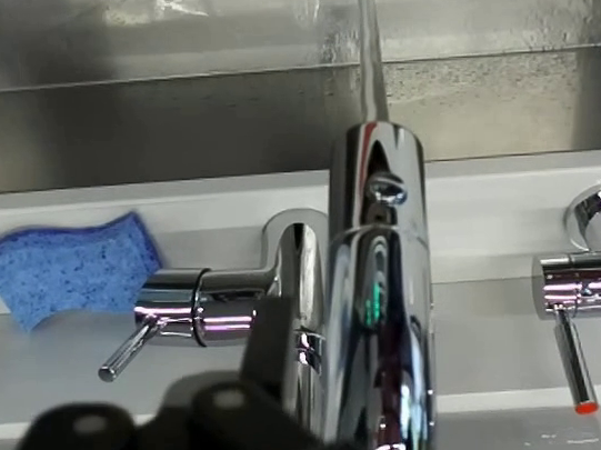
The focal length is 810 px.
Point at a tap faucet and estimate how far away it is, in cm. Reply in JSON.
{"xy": [376, 385], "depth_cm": 18.8}
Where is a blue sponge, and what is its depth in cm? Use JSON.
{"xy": [54, 268], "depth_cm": 54.0}
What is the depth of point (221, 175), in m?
0.573
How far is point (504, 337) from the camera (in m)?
0.543
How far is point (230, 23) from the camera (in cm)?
64.6
